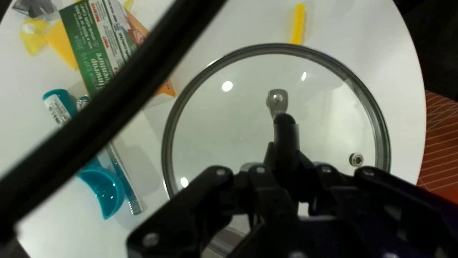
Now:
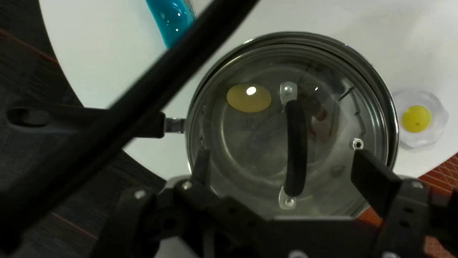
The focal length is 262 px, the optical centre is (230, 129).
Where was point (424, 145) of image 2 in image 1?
out of view
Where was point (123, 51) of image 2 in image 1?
[68, 210]
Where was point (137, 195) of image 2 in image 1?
on the gripper
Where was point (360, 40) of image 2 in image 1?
hidden
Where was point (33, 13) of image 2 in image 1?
hidden
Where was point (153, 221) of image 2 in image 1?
on the gripper
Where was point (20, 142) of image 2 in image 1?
out of view
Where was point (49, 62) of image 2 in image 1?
hidden
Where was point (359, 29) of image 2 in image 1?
hidden
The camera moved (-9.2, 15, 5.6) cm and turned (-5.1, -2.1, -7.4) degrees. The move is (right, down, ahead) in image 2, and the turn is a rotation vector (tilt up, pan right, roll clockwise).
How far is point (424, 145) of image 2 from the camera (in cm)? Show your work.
In image 1: out of view, so can't triangulate
Estimated depth ≈ 30.5 cm
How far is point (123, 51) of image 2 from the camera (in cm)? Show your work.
In image 1: (68, 210)
Lens distortion: small
Corrected for the turn = (68, 210) rotated by (5.1, 2.1, 7.4) degrees = (77, 164)
Disparity in y = 164 − 51 = 113 px
Pixels from centre = 164 − 129 = 35 px
Depth = (focal length × move down − pixels from centre × move ahead) / disparity = (262 × 15 − 35 × 5.6) / 113 = (3930 − 196) / 113 = 3734 / 113 = 33.0 cm
